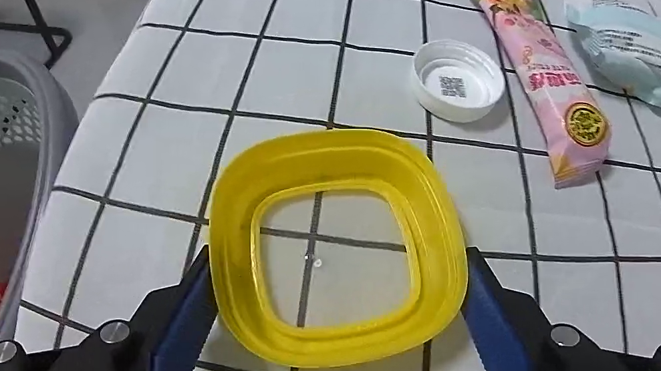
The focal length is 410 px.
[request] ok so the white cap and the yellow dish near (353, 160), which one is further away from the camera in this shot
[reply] The white cap, I'd say.
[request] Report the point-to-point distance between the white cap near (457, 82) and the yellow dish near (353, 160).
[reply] Approximately 6.8 cm.
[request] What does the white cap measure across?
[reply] I'd estimate 4.0 cm.
